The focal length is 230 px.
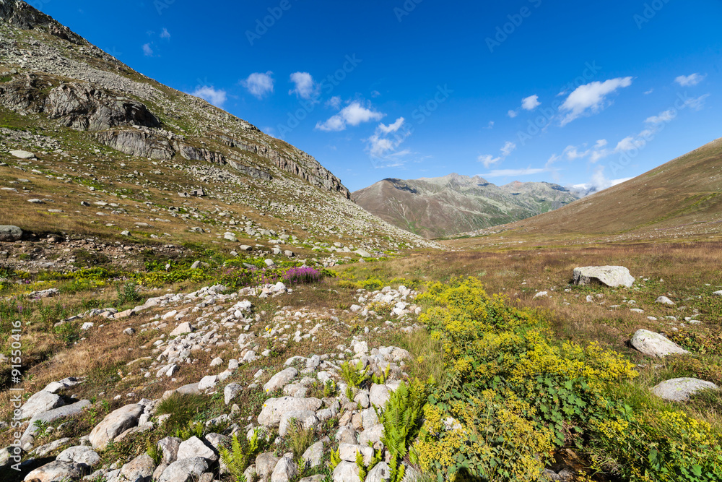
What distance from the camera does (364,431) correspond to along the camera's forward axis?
437cm

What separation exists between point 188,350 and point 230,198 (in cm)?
3876

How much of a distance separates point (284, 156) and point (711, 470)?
2855 inches

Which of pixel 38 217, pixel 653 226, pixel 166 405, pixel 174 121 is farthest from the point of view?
pixel 653 226

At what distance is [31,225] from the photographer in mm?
14555

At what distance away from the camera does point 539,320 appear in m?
8.19

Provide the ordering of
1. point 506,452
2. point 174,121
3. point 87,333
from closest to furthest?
point 506,452 → point 87,333 → point 174,121

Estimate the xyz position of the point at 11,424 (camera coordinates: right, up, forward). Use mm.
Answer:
(-6876, -3612, 4590)

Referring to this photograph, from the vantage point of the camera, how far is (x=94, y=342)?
756 cm

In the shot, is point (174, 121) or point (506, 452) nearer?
point (506, 452)

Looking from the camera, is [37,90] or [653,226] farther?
[653,226]

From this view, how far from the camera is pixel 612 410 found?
13.3 ft

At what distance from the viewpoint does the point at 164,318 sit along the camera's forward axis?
9.27m

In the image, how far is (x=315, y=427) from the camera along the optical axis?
4.54 metres

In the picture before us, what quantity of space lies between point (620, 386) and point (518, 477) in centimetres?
314

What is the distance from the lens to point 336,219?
48688mm

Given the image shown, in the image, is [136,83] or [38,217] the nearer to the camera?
[38,217]

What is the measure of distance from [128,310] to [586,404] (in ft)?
48.9

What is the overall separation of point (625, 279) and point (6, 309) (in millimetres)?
25788

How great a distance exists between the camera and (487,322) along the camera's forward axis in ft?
25.2

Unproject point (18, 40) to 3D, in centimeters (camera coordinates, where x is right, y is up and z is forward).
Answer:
(-6974, 4086, 4744)

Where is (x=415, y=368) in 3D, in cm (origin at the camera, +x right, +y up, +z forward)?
(139, -324, 594)

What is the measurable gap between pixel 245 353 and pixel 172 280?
10871 mm
